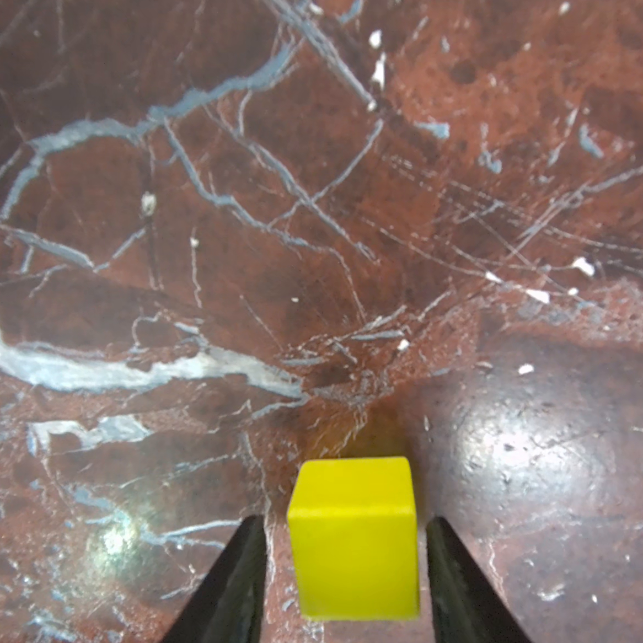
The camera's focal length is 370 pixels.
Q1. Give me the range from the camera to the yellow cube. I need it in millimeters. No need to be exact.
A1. 82 mm.

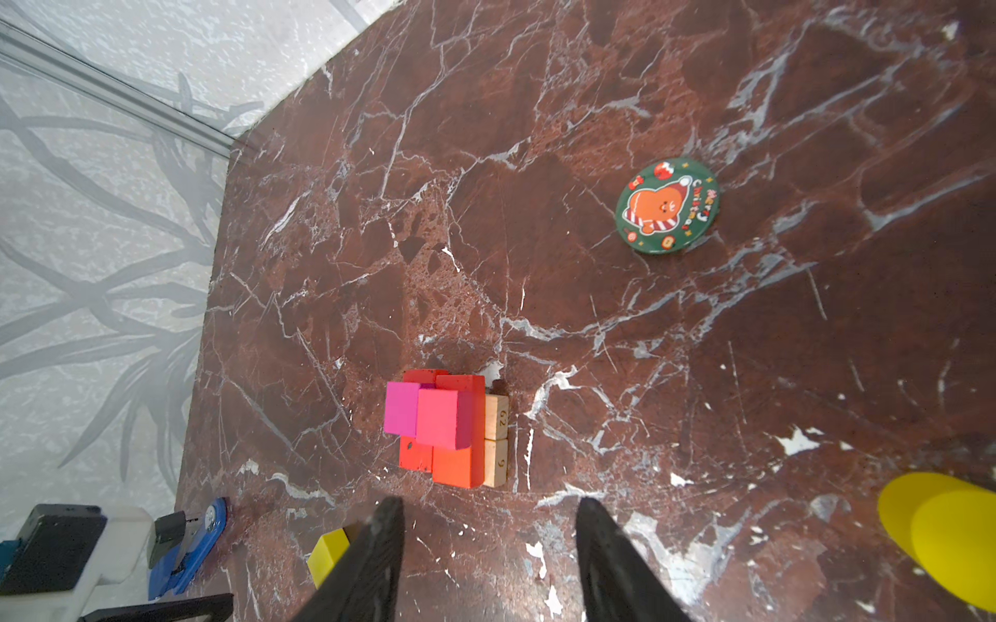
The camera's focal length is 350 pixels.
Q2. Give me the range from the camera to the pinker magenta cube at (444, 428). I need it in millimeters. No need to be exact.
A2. 197 mm.

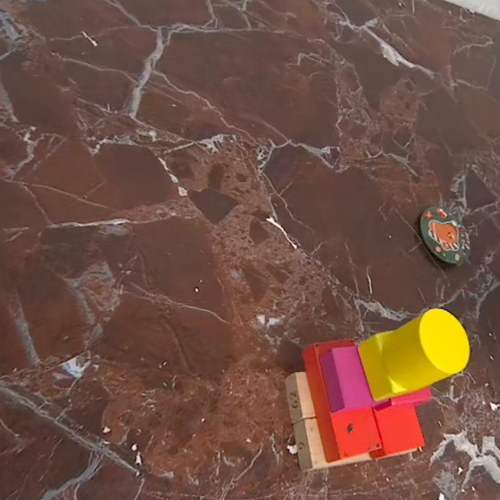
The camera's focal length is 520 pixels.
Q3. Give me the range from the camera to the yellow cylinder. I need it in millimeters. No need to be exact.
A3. 246 mm.

